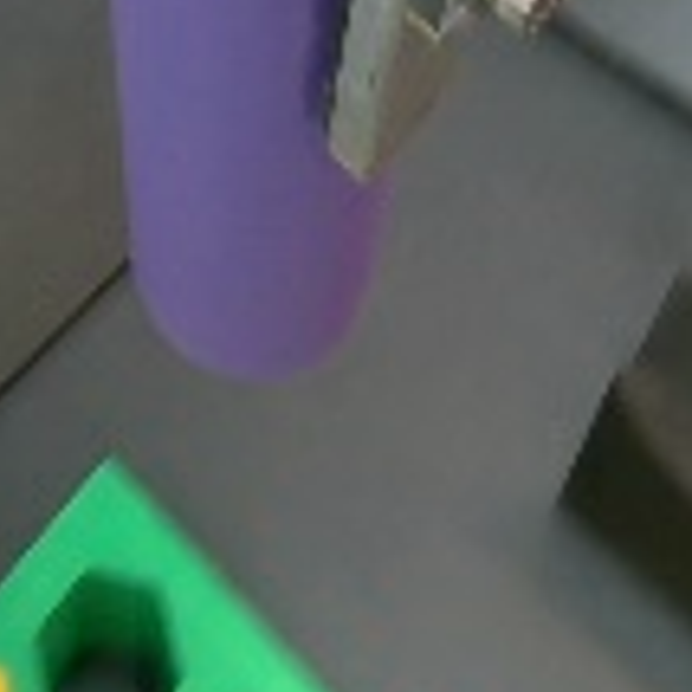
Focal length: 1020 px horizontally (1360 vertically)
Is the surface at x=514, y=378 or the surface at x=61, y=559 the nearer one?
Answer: The surface at x=61, y=559
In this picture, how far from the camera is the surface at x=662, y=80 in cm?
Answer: About 61.8 centimeters
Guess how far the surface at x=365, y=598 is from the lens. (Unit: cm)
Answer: About 44.9 centimeters
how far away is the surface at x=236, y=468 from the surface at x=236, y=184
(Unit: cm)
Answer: About 31.8 centimeters
